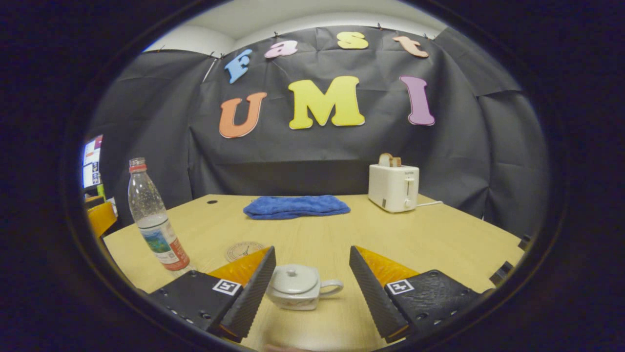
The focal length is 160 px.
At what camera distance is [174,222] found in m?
0.406

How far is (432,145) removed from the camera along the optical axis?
0.580 meters

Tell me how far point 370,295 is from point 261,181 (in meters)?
0.829

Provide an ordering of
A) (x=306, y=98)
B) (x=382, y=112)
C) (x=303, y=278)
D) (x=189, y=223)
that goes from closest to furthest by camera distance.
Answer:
(x=303, y=278) → (x=189, y=223) → (x=382, y=112) → (x=306, y=98)

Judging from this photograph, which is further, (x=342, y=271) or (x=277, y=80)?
(x=277, y=80)

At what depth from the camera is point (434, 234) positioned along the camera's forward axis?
293mm

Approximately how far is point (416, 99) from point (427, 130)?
0.181 meters

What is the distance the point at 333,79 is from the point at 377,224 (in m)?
0.784

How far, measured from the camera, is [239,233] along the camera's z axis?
37.2cm

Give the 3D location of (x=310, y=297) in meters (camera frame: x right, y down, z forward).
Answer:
(0.001, 0.113, 0.120)

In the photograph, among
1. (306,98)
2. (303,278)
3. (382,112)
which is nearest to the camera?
(303,278)

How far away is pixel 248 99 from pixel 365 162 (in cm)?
77.7

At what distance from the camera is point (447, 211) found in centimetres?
41.6

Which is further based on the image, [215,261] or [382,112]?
[382,112]

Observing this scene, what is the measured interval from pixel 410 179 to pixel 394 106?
43.4 centimetres

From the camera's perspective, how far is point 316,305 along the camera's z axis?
0.141m

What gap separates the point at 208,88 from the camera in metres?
0.711

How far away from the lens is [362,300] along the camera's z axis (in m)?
0.154

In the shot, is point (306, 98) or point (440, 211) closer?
point (440, 211)

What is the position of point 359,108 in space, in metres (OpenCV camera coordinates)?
(0.232, -0.440, 0.644)

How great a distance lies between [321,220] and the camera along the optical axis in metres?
0.468

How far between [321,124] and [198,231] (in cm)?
71.0

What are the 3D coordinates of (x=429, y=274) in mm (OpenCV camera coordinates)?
(76, 60, 67)
